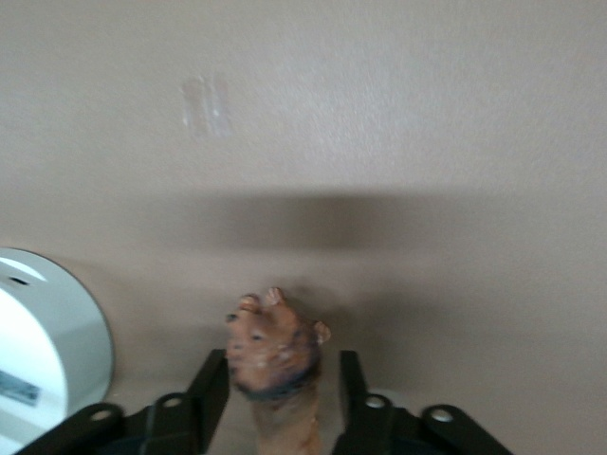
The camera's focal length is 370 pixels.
According to the camera on the gripper, do we move up or down to point at the lion statue at [273, 347]? -> up
Camera-to-lion statue at [273, 347] range, in inches? -> roughly 4.8 in
